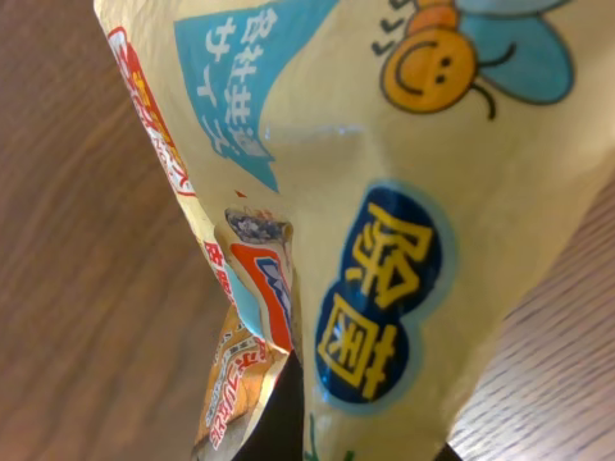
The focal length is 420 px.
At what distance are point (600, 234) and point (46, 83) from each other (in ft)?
0.823

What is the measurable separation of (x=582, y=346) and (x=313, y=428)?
6.20 inches

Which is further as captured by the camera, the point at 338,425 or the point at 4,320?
the point at 4,320

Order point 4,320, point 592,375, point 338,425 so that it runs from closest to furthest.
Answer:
1. point 338,425
2. point 592,375
3. point 4,320

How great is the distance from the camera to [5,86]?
202 millimetres

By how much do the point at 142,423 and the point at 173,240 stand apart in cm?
9.7

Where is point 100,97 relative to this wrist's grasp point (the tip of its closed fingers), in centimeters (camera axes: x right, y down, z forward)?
(-9.9, -9.5, 9.8)

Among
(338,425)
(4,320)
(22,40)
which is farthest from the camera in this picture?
(4,320)

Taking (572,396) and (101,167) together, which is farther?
(101,167)

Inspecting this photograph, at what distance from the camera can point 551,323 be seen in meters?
0.169

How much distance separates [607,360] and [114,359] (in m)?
0.226

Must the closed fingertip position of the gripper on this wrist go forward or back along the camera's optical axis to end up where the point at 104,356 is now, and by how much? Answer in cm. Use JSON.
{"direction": "forward", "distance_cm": 11.7}

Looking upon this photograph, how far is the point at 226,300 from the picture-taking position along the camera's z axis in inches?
7.72

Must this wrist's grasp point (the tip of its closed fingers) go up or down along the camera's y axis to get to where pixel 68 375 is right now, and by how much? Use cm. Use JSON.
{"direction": "down", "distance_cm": 3.9}

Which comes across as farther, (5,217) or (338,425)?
(5,217)

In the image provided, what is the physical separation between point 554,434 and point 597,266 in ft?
0.251

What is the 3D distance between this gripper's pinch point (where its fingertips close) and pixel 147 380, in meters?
0.147

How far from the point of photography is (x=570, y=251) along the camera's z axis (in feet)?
0.534

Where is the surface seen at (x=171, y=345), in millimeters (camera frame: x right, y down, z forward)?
(-66, 56, 205)

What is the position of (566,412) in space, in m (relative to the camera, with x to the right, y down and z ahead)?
(0.112, 0.079, 0.173)

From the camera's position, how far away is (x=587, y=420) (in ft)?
0.563

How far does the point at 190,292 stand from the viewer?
199 mm

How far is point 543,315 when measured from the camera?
16.9cm

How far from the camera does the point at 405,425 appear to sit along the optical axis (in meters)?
0.061

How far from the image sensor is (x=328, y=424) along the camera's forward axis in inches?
2.38

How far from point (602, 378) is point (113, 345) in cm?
22.5

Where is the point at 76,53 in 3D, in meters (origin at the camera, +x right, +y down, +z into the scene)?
(-0.105, -0.080, 0.192)
